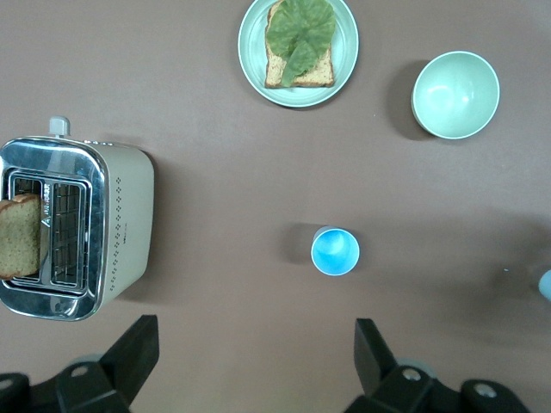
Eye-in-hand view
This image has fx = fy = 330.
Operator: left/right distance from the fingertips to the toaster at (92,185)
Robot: 0.233m to the left.
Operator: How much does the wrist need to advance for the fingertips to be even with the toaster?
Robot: 0.277m.
